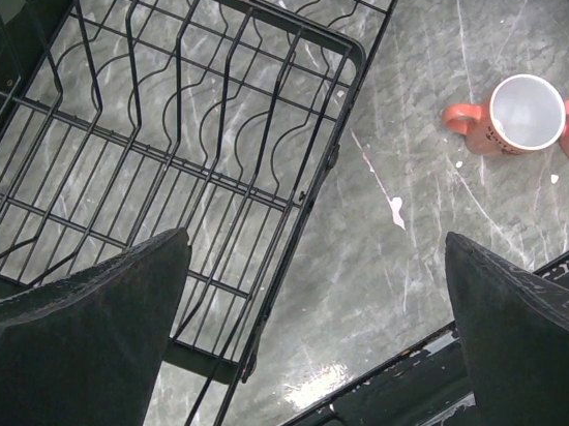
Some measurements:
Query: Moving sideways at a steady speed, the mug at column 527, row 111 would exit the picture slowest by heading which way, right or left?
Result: left
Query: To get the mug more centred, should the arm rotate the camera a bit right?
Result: yes
